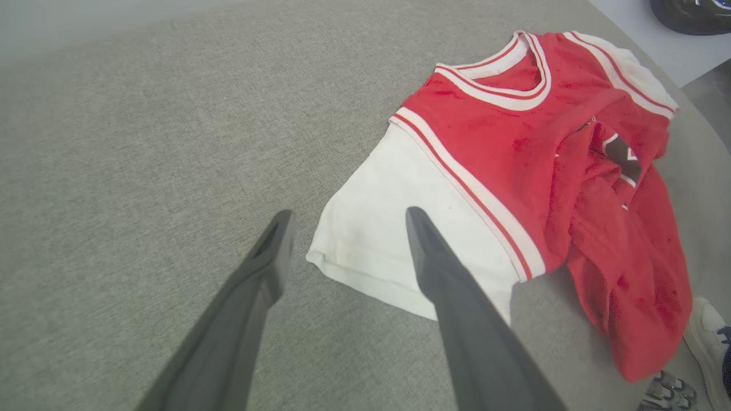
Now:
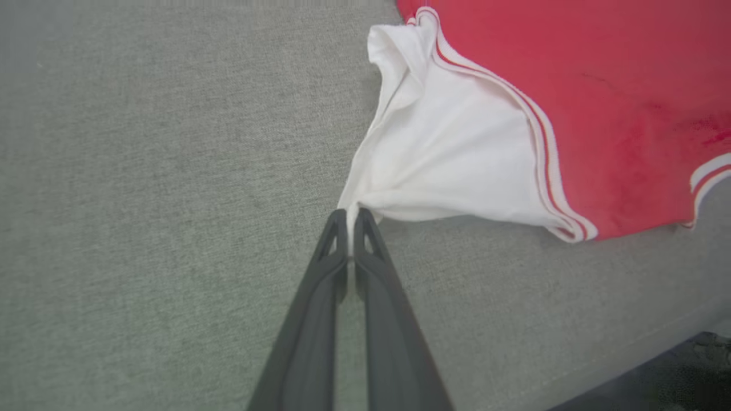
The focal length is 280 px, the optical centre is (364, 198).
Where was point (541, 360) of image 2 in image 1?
out of view
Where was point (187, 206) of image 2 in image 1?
out of view
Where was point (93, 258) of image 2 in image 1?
out of view
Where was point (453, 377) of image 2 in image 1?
out of view
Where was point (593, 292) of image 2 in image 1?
out of view
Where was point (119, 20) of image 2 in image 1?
out of view
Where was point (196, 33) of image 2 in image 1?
out of view
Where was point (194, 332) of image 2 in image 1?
out of view
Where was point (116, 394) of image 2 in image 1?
out of view
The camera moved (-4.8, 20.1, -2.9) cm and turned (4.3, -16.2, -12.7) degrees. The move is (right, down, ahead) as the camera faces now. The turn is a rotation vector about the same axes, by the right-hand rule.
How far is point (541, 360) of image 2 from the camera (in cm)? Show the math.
Same point in image 1: out of view, so can't triangulate
Estimated depth: about 12.4 cm
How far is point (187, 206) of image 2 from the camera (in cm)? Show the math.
Same point in image 1: out of view, so can't triangulate
Estimated depth: about 13.2 cm
